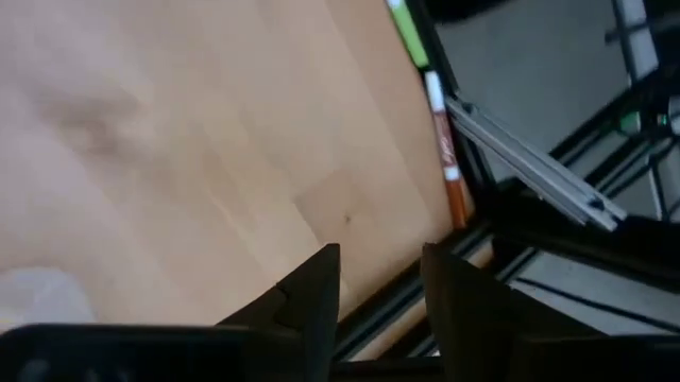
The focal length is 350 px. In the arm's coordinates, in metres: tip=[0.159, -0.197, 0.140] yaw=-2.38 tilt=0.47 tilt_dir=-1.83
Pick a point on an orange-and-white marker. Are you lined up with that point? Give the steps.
Orange-and-white marker: pixel (446, 159)
Going straight down, the gripper lands at: (275, 201)
Error right in the image ≈ 0.150 m
Error up in the image ≈ 0.028 m
Image right, in the arm's axes = (cos(yaw), sin(yaw)) = (cos(-2.38), sin(-2.38)) = (-0.724, -0.690)
Image up, in the arm's axes = (-sin(yaw), cos(yaw)) = (0.690, -0.724)
Move = error right * image right + error up * image up = 0.150 * (-0.724, -0.690) + 0.028 * (0.690, -0.724) = (-0.089, -0.124) m
Target = tip + move = (0.159, -0.197) + (-0.089, -0.124) = (0.070, -0.321) m
Distance to move = sqrt((-0.089)^2 + (-0.124)^2) = 0.153 m
Lined up (within 0.02 m)? 0.153 >= 0.02, so no
